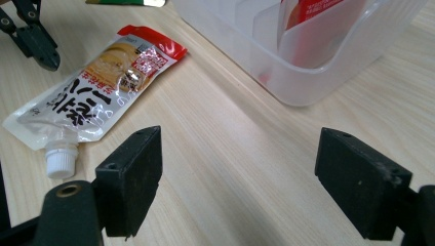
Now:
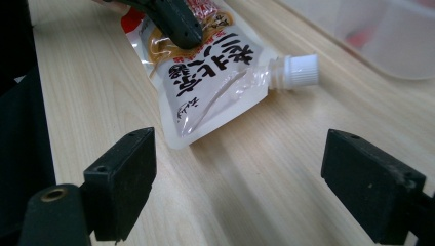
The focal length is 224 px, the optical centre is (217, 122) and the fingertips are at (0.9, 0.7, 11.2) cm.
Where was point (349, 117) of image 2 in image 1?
[258, 131]
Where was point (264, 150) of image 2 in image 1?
[195, 153]
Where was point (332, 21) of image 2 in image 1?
[248, 64]
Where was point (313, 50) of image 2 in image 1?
[238, 83]
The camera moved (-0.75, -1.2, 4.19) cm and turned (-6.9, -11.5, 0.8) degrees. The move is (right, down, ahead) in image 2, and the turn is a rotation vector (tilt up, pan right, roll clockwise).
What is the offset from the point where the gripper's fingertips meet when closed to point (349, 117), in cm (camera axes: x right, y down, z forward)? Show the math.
Match in image 1: (258, 131)
Lens distortion: small
Corrected for the turn = (258, 131) rotated by (6.9, 11.5, -0.8) degrees = (307, 103)
Shift in x = 307 − 349 = -42 px
Pixels from centre = 307 − 217 = 90 px
Depth = (focal length × move right − pixels from centre × move ahead) / shift = (224 × (-0.75) − 90 × 4.19) / (-42) = (-168 − 377.1) / (-42) = -545.1 / (-42) = 13.0 cm
Right of the camera = (x − centre x) × depth / focal length = (349 − 217) × 13.0 / 224 = 7.7 cm
Down from the camera = (y − centre y) × depth / focal length = (117 − 122) × 13.0 / 224 = -0.3 cm
From the fingertips = (right, down, depth) − fingertips = (7.7, -0.3, 13.0) − (0.9, 0.7, 11.2) = (6.8, -1.0, 1.8) cm
Between the fingers? no
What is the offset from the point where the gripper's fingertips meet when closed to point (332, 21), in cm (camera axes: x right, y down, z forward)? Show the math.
Match in image 1: (248, 64)
Lens distortion: small
Corrected for the turn = (248, 64) rotated by (6.9, 11.5, -0.8) degrees = (297, 29)
Shift in x = 297 − 332 = -35 px
Pixels from centre = 297 − 217 = 80 px
Depth = (focal length × move right − pixels from centre × move ahead) / shift = (224 × (-0.75) − 80 × 4.19) / (-35) = (-168 − 335.2) / (-35) = -503.2 / (-35) = 14.4 cm
Right of the camera ≈ 7.5 cm
Down from the camera ≈ -6.6 cm
From the fingertips = (right, down, depth) − fingertips = (7.5, -6.6, 14.4) − (0.9, 0.7, 11.2) = (6.6, -7.3, 3.2) cm
Between the fingers? no
